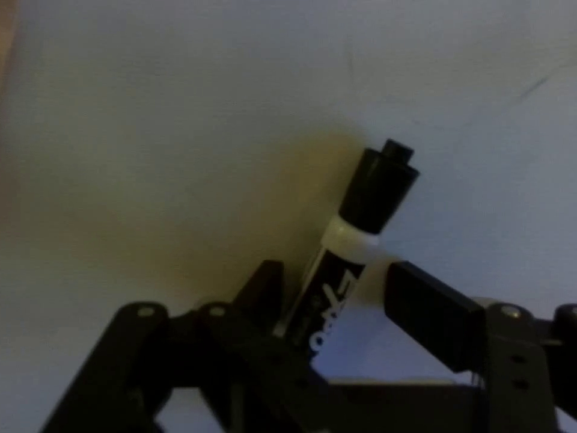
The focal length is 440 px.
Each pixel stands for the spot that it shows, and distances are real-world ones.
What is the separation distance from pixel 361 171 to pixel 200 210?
0.187ft

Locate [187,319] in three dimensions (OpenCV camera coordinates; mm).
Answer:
(-27, 27, 115)

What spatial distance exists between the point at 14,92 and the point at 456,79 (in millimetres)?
140

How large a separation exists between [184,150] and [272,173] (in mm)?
31

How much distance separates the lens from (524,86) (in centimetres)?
14.8

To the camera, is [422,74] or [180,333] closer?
[180,333]

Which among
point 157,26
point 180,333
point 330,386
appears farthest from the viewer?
point 157,26

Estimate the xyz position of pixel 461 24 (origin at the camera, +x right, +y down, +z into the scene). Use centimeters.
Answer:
(5.2, -5.8, 13.9)

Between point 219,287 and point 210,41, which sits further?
point 219,287

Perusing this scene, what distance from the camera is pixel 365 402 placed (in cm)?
8.7

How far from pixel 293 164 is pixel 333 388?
8.3 centimetres

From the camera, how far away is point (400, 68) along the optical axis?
0.142m

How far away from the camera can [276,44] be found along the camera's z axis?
13.6 cm

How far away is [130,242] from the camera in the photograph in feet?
0.512

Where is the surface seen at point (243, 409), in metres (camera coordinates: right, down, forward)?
(-0.010, 0.043, 0.098)

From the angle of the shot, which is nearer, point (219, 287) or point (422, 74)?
point (422, 74)

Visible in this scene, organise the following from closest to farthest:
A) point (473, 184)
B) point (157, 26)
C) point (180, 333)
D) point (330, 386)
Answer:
point (330, 386), point (180, 333), point (157, 26), point (473, 184)

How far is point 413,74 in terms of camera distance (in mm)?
143

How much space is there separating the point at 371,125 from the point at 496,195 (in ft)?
0.171

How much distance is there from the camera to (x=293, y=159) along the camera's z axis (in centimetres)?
15.0

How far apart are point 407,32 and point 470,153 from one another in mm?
46

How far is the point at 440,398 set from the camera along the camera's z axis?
0.305 ft

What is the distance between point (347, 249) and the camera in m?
0.145
